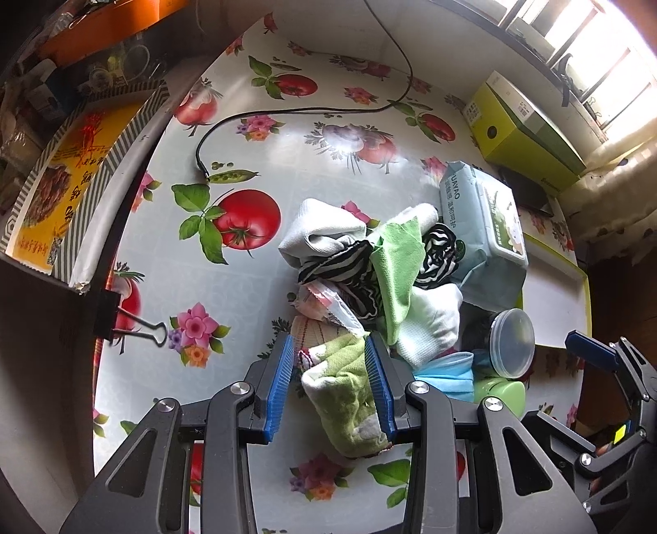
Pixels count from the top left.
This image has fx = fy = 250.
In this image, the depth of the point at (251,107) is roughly 28.0 cm.
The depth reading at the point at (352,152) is 28.7 cm.
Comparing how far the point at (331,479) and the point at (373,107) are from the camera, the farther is the point at (373,107).
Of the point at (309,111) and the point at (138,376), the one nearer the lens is the point at (138,376).
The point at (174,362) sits 18.9 cm from the camera.
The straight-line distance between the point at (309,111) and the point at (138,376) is 37.8 cm.
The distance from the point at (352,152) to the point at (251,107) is 15.5 cm.
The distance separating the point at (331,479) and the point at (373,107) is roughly 48.4 cm.
